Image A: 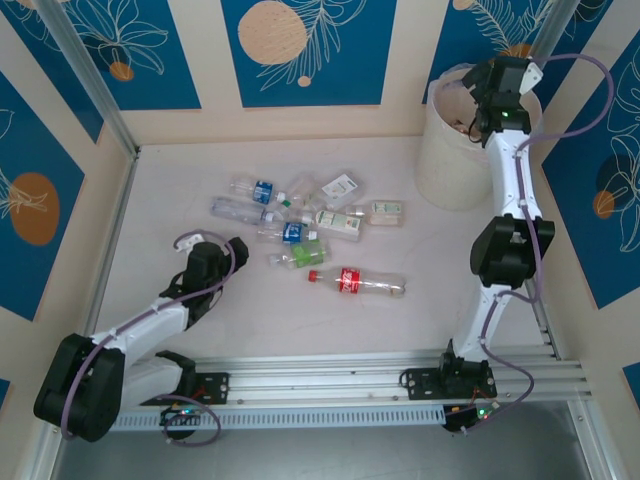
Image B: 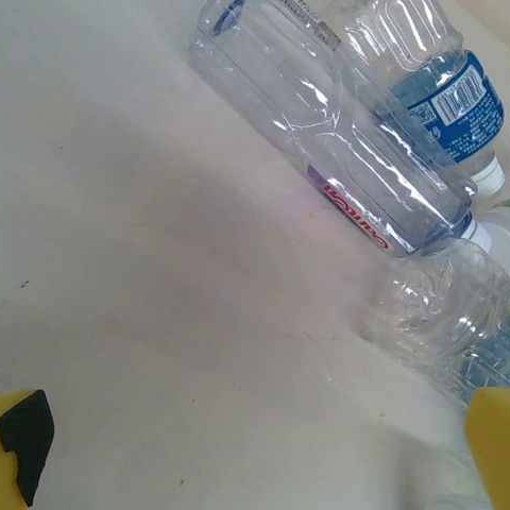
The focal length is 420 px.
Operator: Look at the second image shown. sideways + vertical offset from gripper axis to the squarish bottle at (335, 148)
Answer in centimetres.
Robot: 3.8 right / 3.2 up
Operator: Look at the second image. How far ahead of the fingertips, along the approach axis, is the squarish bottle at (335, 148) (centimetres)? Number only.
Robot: 13.1
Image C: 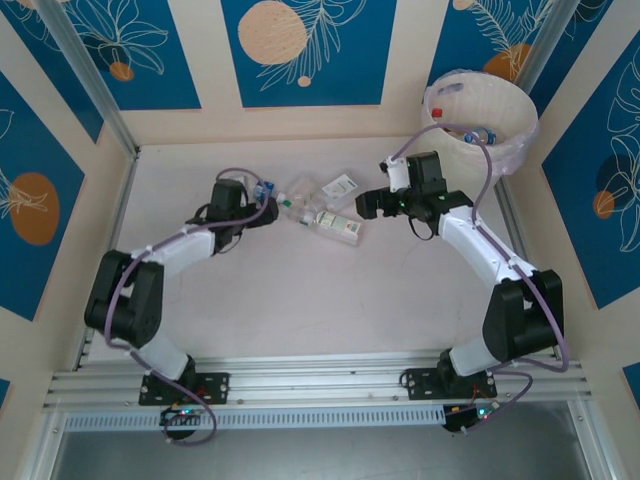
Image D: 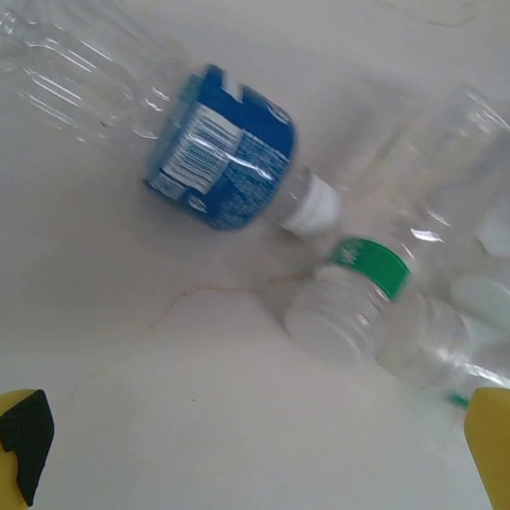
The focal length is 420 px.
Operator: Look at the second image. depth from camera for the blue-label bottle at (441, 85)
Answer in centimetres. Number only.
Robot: 22.6
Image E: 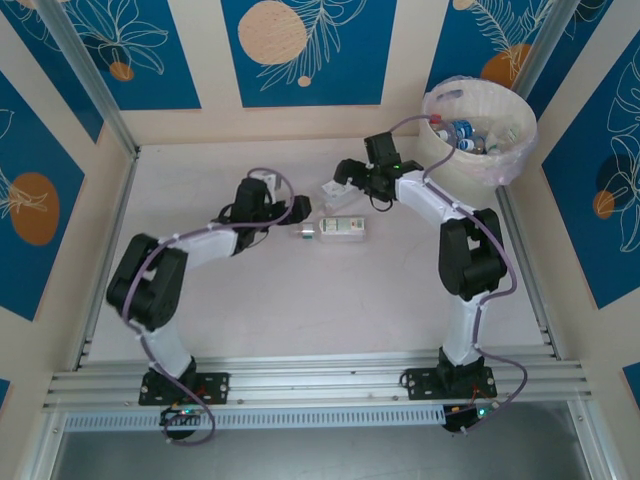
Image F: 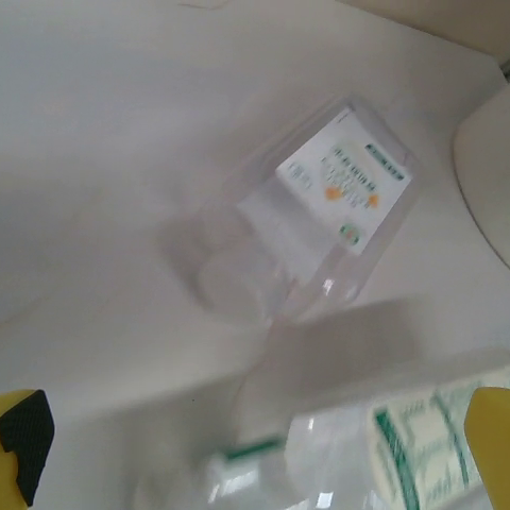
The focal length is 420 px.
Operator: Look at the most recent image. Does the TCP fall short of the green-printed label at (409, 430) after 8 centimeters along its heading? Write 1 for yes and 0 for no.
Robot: 0
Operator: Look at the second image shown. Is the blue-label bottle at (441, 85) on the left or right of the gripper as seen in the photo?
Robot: right
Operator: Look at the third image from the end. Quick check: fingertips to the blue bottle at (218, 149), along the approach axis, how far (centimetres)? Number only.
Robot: 8.7
